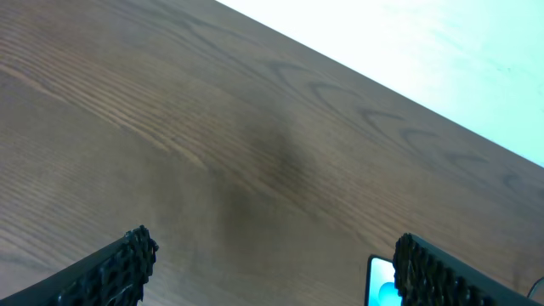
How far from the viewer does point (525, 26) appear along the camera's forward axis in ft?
1.40

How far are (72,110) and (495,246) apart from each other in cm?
71.5

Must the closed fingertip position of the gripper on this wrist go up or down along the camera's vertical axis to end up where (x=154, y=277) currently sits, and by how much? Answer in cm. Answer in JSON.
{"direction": "down", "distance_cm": 11.1}

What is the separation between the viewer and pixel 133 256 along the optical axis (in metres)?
0.09

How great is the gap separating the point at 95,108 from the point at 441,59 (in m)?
0.59

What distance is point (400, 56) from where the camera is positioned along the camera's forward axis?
53.1cm

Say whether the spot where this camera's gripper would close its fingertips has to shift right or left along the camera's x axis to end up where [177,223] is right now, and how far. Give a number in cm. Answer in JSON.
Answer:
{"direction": "left", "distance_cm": 12.3}

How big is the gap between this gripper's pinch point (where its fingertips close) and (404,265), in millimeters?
48

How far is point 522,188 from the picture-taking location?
1.865 ft

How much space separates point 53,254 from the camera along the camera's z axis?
30.3 centimetres

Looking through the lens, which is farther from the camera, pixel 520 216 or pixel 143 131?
pixel 520 216

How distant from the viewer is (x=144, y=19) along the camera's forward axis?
50.0 cm

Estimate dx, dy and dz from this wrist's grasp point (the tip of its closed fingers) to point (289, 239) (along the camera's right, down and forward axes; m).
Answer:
(0.023, 0.086, 0.290)

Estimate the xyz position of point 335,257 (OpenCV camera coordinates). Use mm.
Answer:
(87, 148, 390)

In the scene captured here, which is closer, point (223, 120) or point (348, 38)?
point (223, 120)

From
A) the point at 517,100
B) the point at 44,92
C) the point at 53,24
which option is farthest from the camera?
the point at 517,100

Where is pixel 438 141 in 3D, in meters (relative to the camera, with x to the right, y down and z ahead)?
(0.338, -0.025, 0.563)

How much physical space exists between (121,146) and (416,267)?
1.284ft

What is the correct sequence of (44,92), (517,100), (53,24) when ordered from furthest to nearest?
(517,100), (53,24), (44,92)

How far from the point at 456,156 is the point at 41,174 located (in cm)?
69.3

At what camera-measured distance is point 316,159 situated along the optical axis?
46.0 centimetres

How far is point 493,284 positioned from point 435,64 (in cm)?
55.9

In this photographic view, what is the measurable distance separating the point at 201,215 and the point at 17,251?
0.642 ft

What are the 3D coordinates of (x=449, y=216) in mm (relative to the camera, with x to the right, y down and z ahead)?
(308, 110, 480)

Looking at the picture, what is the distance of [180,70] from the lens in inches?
18.44

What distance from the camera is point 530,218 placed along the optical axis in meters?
0.53
